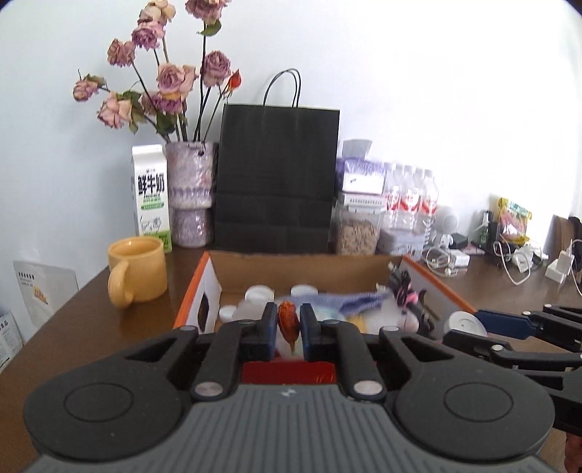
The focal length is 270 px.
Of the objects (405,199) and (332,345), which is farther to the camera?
(405,199)

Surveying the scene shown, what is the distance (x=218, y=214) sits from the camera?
0.579m

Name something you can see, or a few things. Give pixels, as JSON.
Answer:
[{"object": "orange petal", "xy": [288, 320]}]

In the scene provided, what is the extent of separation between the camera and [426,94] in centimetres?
60.5

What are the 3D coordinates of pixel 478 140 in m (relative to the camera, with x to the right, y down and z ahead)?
(0.586, -0.318, 0.648)

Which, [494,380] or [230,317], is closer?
[494,380]

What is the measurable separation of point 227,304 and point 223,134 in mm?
352

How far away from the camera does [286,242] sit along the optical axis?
0.599 meters

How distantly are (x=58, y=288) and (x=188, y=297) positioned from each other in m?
0.888

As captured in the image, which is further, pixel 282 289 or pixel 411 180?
pixel 411 180

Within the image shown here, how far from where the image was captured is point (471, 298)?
0.438 meters

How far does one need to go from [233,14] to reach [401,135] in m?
0.560

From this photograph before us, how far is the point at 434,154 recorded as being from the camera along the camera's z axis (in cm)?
66.1

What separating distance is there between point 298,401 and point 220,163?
21.76 inches

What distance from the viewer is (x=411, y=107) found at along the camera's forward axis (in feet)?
2.026

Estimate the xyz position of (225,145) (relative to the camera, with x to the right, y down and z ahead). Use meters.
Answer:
(-0.134, -0.205, 0.536)

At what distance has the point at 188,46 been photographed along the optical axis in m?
0.531

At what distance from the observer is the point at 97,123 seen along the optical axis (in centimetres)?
57.8
